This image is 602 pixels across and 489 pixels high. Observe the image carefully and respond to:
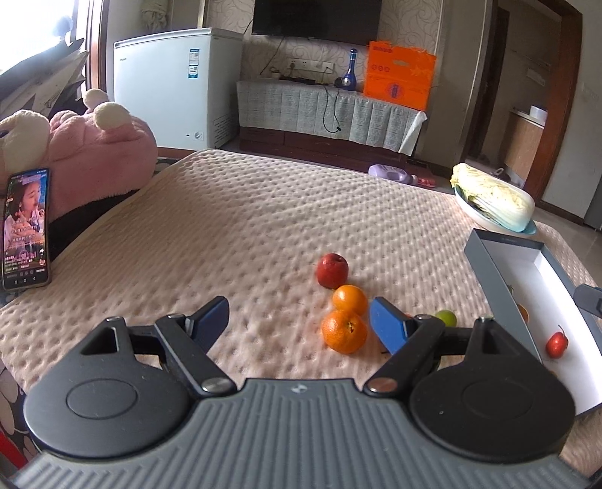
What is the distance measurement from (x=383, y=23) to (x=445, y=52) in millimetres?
507

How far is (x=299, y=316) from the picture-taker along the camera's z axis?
0.26 metres

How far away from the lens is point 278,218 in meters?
0.39

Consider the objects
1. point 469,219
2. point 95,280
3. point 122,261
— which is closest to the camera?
point 95,280

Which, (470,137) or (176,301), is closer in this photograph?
(176,301)

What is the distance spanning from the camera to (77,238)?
28.9 centimetres

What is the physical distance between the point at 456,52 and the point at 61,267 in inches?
93.76

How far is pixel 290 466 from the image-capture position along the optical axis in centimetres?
3.7

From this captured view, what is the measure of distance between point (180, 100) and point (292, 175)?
58.02 inches

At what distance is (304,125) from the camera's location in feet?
5.65

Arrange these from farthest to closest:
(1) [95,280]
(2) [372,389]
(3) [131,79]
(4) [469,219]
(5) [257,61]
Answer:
(5) [257,61] > (3) [131,79] > (4) [469,219] > (1) [95,280] > (2) [372,389]

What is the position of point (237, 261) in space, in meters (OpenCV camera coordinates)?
(-0.070, 0.029, 0.313)

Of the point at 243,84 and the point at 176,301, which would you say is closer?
the point at 176,301

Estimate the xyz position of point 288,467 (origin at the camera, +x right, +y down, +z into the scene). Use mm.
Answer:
(-2, 41, 37)

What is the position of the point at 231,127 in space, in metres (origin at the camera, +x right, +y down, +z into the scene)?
(-0.521, -0.822, 1.975)

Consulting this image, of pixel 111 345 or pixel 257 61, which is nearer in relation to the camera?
pixel 111 345

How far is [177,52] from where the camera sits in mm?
1338

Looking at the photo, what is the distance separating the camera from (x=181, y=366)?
0.217ft

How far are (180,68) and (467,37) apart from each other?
2.04 meters

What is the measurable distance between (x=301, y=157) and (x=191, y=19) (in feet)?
5.17

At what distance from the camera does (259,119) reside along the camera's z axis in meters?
1.77

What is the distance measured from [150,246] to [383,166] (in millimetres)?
1642

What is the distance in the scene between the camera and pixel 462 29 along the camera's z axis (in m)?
1.39
